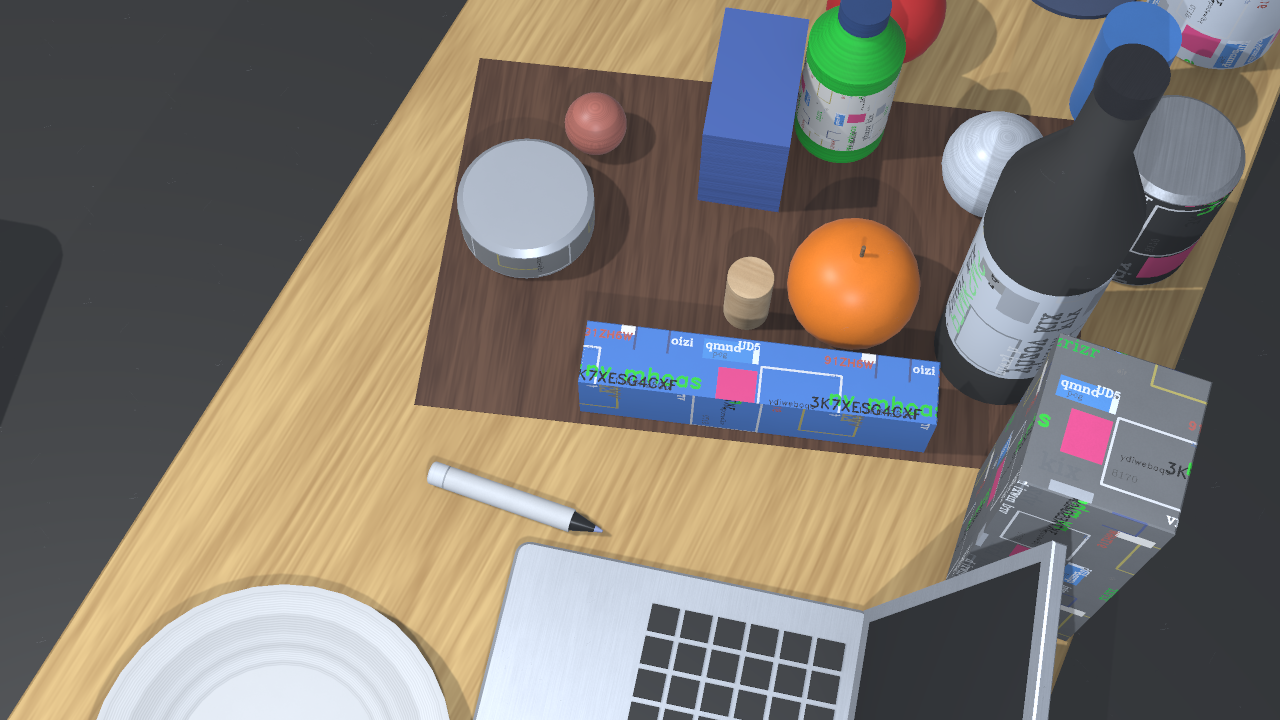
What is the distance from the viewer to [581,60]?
1.078 meters

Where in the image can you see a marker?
(508,498)

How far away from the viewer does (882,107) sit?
100.0 cm

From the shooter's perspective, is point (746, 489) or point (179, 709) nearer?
point (179, 709)

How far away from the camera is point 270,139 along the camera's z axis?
214.2 cm

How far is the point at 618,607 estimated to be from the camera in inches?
36.04

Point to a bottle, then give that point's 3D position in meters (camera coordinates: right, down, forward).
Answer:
(1052, 235), at (0.205, -0.062, 0.802)

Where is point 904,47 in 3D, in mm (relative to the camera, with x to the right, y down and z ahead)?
(160, -189, 973)

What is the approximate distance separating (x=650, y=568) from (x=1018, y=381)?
0.795 ft

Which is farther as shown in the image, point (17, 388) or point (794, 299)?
point (17, 388)

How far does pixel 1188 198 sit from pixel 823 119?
0.740 ft

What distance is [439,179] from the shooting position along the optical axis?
104.1cm

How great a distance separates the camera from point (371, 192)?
3.400ft

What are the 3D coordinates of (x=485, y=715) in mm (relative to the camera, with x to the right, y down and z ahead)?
(-85, 196, 890)

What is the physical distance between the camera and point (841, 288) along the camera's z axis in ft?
3.068

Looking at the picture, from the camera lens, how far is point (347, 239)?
3.355 ft

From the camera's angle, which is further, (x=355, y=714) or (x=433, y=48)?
(x=433, y=48)

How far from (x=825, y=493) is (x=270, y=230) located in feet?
4.258

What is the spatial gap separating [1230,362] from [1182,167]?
1188mm
